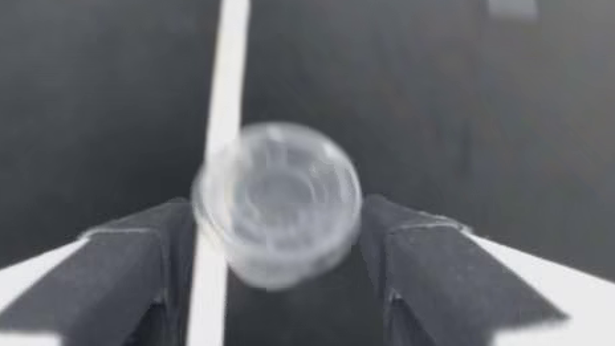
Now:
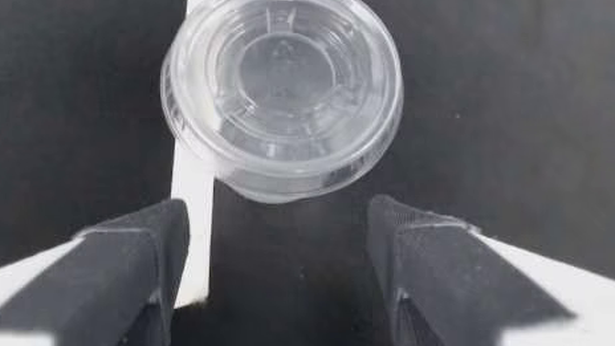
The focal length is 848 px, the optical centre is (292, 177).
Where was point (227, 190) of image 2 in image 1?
[236, 280]
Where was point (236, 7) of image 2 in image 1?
[246, 150]
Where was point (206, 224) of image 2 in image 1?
[221, 303]
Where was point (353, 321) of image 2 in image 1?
out of view
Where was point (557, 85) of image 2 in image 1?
[478, 205]
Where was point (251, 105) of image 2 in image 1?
[255, 214]
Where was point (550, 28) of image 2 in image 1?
[474, 164]
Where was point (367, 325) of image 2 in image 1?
out of view
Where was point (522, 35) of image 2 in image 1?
[453, 169]
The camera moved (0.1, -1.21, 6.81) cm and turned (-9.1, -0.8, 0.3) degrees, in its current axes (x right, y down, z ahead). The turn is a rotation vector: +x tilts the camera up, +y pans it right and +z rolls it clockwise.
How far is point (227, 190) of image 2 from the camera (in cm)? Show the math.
Same point in image 1: (236, 280)
Lens distortion: small
With the camera's turn undone = (236, 280) rotated by (9.1, 0.8, -0.3) degrees = (248, 145)
Disparity in y = 145 - 190 = -45 px
Pixels from centre = 145 - 177 = -32 px
Depth = (focal length * move down - pixels from centre * move ahead) / disparity = (848 * (-1.21) - (-32) * 6.81) / (-45) = (-1026.08 - (-217.92)) / (-45) = -808.16 / (-45) = 18.0 cm
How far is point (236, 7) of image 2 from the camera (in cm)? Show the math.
Same point in image 1: (246, 150)
Lens distortion: small
With the camera's turn undone = (246, 150) rotated by (9.1, 0.8, -0.3) degrees = (257, 14)
Disparity in x = 257 - 236 = 21 px
Pixels from centre = 257 - 292 = -35 px
Depth = (focal length * move right - pixels from centre * move ahead) / disparity = (848 * 0.1 - (-35) * 6.81) / 21 = (84.8 - (-238.35)) / 21 = 323.15 / 21 = 15.4 cm
